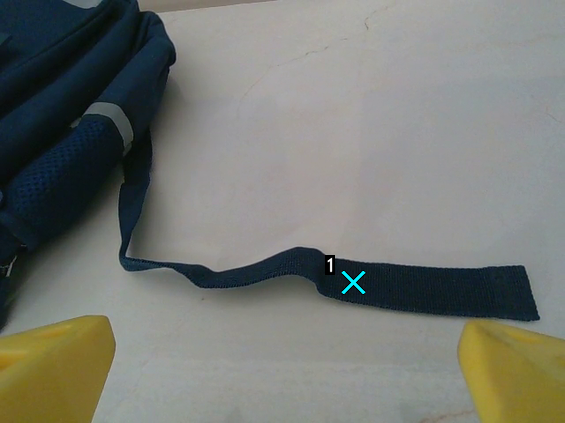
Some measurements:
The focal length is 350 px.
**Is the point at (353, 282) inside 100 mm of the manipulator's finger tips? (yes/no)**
Yes.

